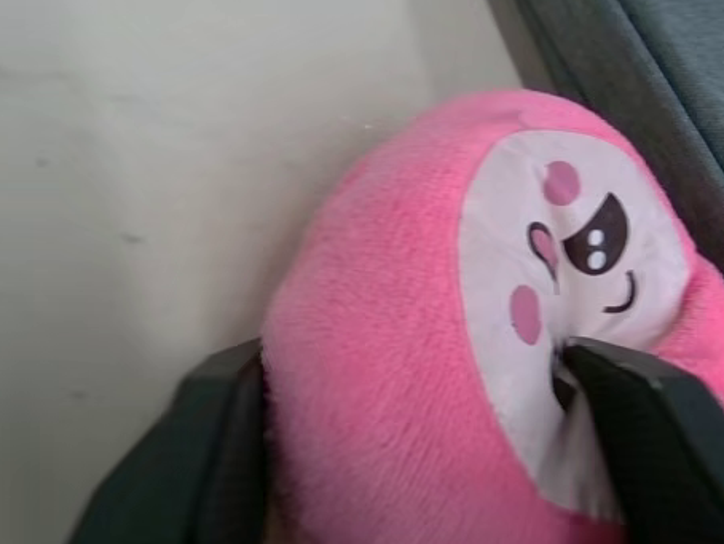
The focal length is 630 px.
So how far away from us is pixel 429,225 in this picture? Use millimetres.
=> About 81 mm.
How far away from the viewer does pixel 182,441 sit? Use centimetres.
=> 6.4 cm, roughly.
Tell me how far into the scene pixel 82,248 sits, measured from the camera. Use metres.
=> It's about 0.098 m away.
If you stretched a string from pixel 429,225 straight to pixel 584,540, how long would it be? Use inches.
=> Close to 1.7 in.
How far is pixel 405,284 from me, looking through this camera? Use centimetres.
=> Close to 7.7 cm.
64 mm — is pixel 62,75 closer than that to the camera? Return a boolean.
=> False
